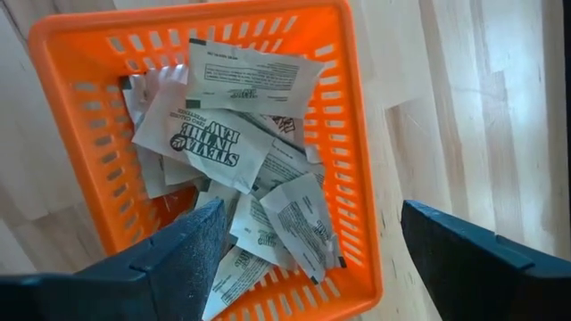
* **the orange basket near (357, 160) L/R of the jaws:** right
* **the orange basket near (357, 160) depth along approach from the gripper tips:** 36 mm
